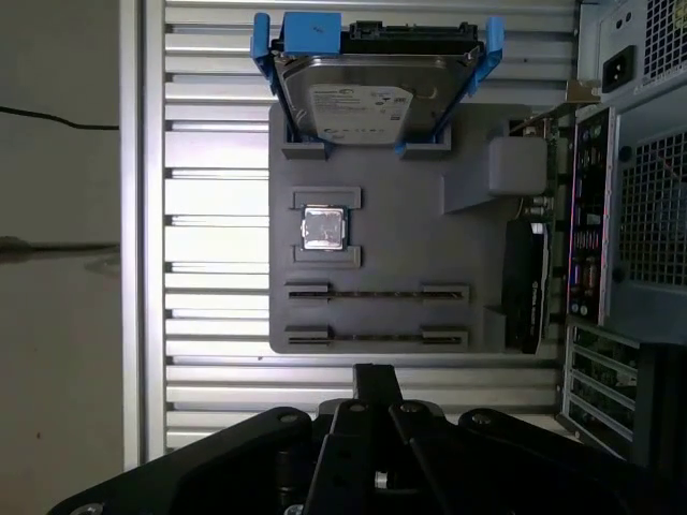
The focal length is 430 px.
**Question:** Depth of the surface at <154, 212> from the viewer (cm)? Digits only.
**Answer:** 35.1

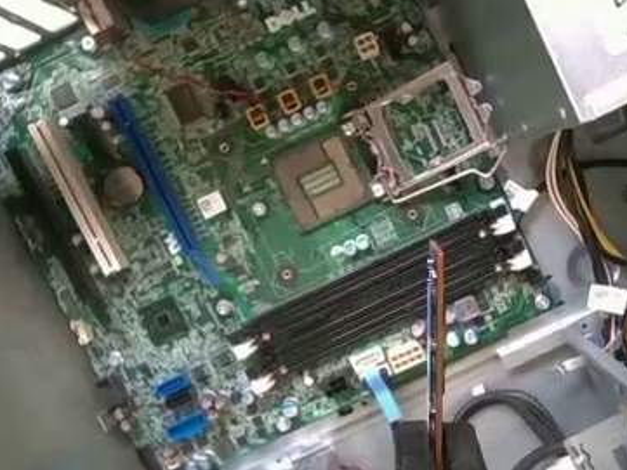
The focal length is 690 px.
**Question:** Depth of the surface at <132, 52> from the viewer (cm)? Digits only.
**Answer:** 37.1

